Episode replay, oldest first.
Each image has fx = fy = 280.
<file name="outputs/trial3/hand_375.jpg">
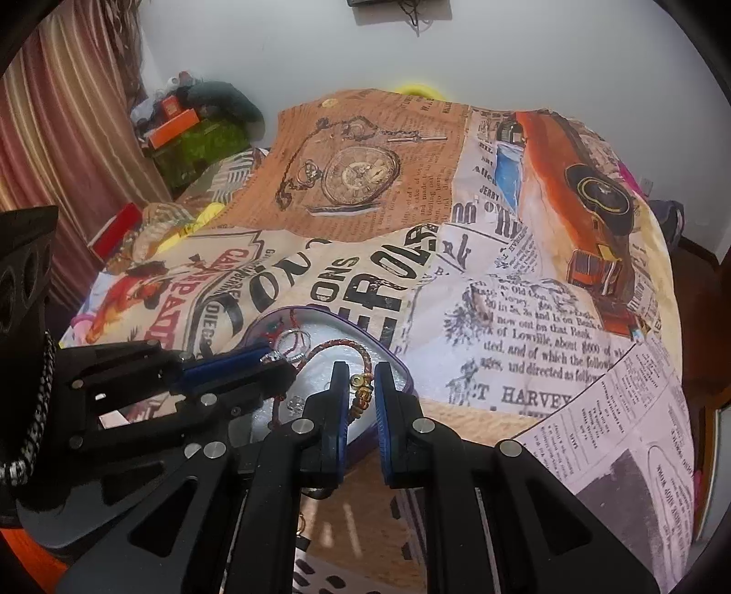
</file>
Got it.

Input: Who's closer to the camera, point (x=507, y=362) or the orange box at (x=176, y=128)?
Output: That would be point (x=507, y=362).
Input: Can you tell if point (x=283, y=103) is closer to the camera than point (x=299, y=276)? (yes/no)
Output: no
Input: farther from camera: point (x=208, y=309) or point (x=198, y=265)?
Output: The more distant is point (x=198, y=265).
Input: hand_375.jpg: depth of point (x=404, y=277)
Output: The depth is 22 centimeters.
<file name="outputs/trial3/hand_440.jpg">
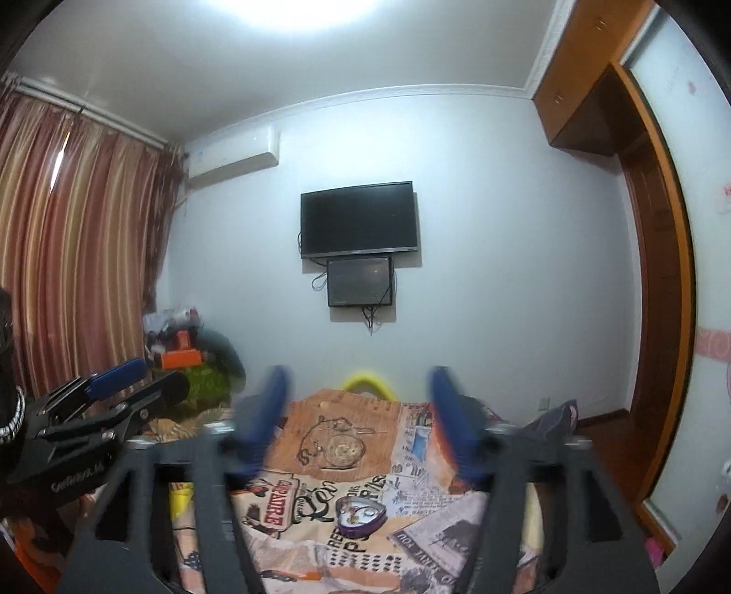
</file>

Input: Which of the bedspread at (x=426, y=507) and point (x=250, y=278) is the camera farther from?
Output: The farther one is point (x=250, y=278).
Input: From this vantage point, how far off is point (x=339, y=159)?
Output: Approximately 175 centimeters.
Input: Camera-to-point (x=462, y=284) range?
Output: Roughly 160 centimeters from the viewpoint.
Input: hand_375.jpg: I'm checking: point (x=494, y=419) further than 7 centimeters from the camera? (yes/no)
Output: yes
